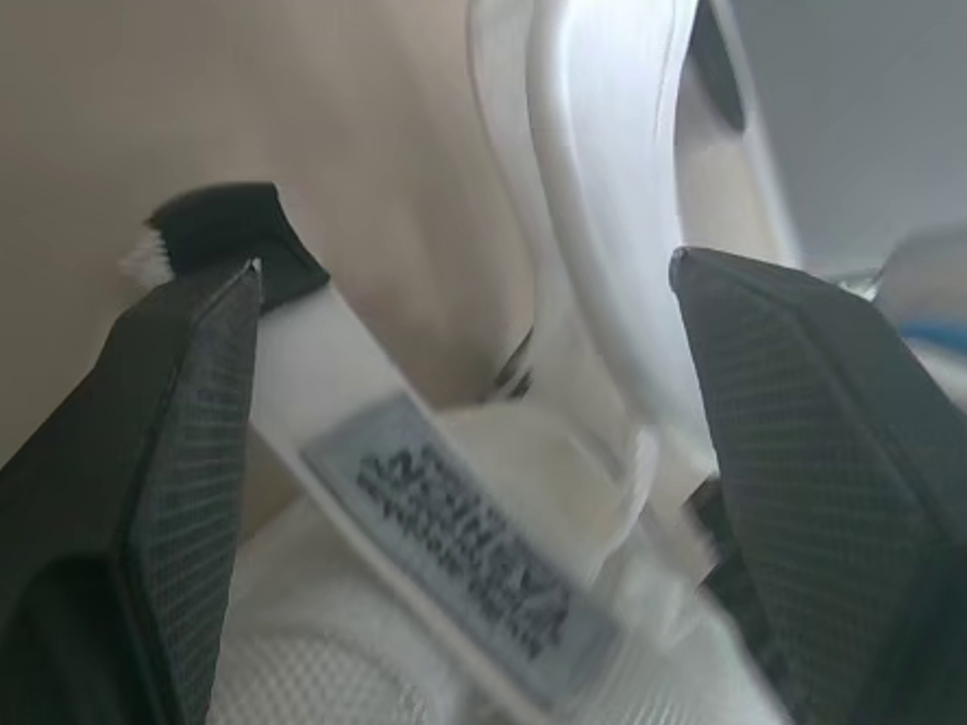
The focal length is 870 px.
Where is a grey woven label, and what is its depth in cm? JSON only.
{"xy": [386, 467], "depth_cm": 9.3}
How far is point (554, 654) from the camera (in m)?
0.089
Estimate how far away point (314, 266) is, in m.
0.112
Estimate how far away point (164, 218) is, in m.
0.103
